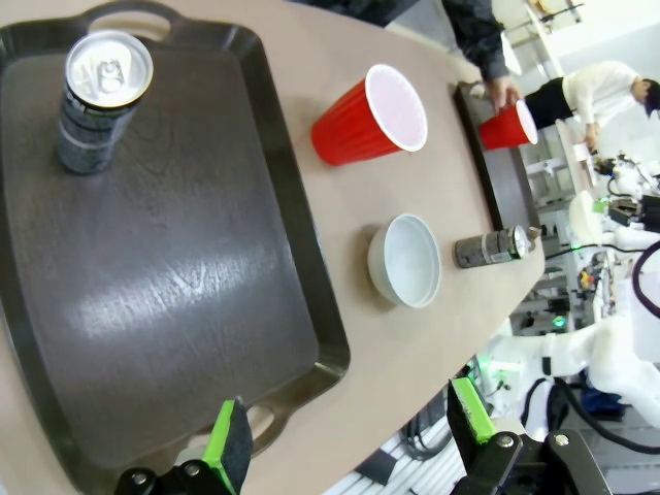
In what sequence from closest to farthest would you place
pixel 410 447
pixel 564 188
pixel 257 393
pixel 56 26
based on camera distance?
pixel 56 26
pixel 257 393
pixel 410 447
pixel 564 188

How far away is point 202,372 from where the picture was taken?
0.305 metres

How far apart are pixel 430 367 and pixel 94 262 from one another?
45.5cm

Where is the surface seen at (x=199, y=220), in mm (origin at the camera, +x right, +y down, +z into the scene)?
(-110, -32, 323)

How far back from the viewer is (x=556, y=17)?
2.729 m

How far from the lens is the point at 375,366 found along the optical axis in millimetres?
448

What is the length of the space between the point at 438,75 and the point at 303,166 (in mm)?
467

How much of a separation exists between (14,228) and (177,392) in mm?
187

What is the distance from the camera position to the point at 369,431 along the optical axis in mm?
425

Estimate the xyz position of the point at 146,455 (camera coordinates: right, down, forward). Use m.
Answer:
(-0.145, 0.165, 0.256)

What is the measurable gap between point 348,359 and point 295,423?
3.49 inches

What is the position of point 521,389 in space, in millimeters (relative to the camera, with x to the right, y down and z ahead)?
(598, 402, 966)

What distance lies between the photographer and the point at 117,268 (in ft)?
0.867

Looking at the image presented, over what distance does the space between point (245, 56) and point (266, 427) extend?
38.6 cm

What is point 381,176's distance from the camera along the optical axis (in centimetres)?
51.4

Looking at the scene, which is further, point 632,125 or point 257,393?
point 632,125

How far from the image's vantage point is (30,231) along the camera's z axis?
8.51 inches

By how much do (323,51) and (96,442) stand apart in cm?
53.7

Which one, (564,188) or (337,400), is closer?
(337,400)

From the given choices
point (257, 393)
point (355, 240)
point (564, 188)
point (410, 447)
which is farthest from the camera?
point (564, 188)

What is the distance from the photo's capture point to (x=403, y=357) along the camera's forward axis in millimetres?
486

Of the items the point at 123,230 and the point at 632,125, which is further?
the point at 632,125

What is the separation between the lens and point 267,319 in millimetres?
362
